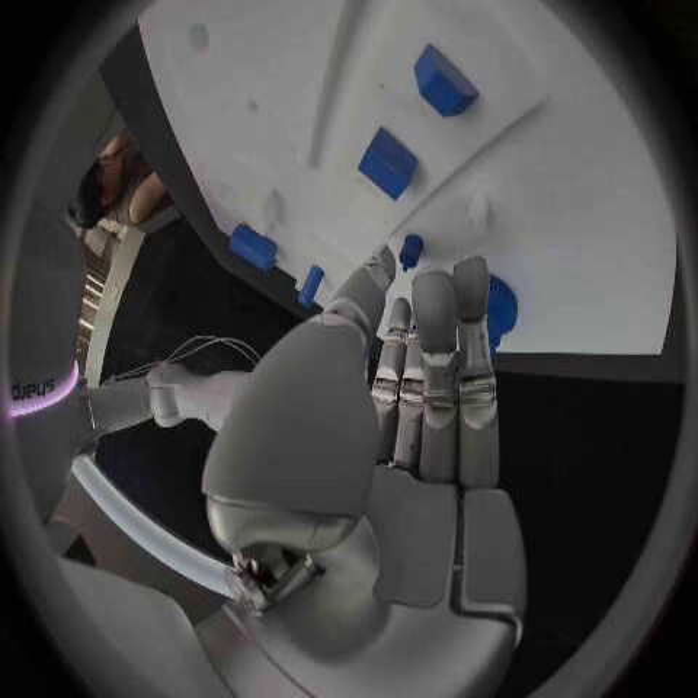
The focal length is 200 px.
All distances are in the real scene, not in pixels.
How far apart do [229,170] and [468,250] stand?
0.701 feet

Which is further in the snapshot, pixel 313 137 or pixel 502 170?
pixel 313 137

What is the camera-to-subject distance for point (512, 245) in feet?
0.32

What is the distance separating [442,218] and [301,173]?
10.5 centimetres

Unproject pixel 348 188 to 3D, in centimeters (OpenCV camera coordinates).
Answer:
(-0.3, -9.1, 12.2)

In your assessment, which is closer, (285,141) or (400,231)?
(285,141)

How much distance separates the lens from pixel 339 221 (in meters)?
0.16

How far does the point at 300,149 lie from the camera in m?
0.10

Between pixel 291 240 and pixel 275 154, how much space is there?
10.5cm

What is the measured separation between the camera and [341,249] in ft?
0.62

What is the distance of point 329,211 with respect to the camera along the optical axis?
15.2cm

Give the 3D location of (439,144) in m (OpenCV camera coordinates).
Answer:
(0.042, -0.078, 0.070)

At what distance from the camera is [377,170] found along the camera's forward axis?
7.4 cm

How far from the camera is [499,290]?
0.11 metres

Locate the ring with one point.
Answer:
[499, 309]

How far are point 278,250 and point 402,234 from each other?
17.7 cm

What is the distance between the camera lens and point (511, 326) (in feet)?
0.40

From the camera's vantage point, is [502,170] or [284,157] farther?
[284,157]
